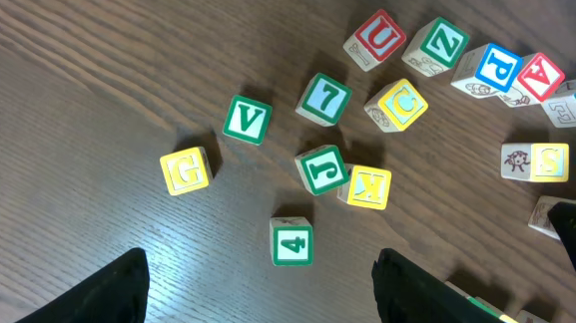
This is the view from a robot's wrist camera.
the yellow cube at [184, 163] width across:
33 mm
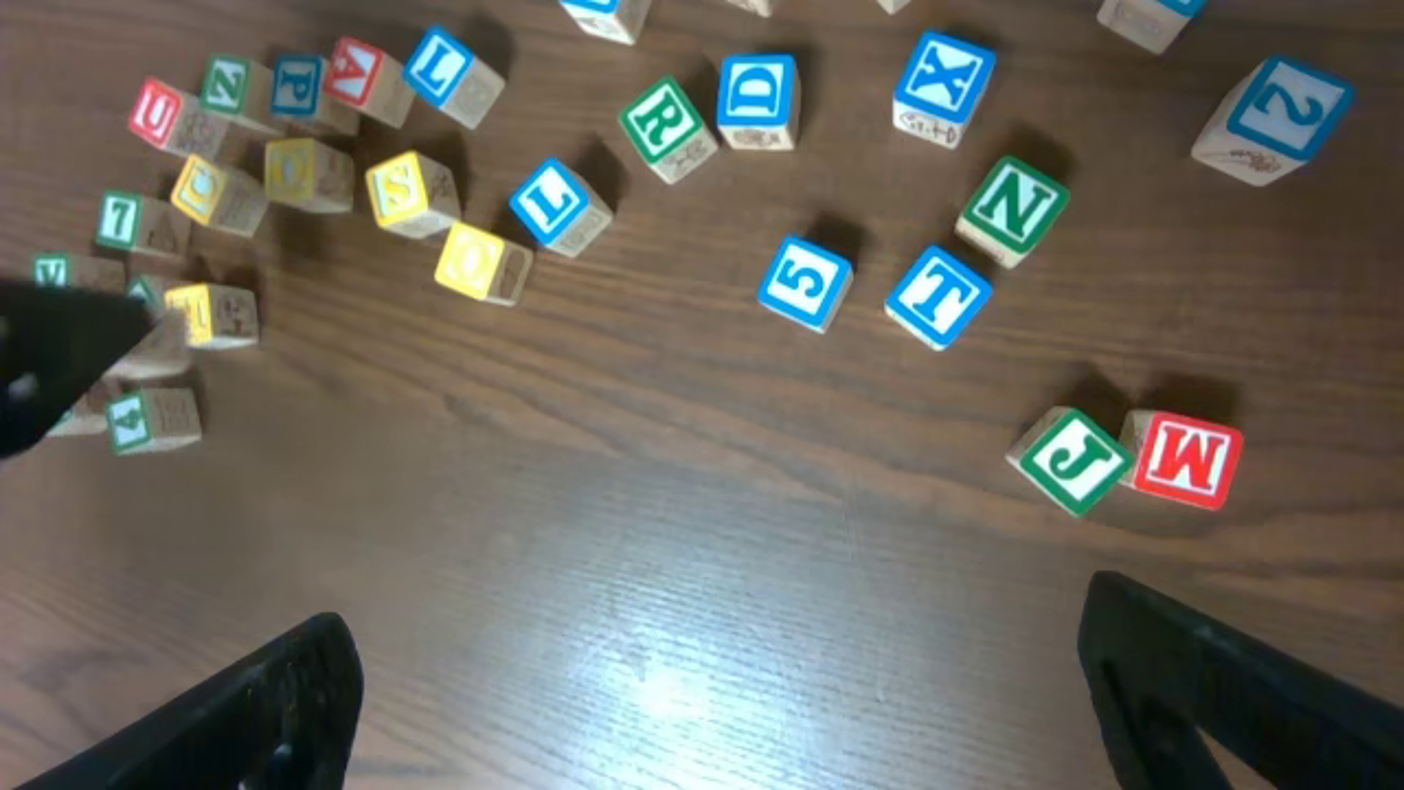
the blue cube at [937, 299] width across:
30 mm
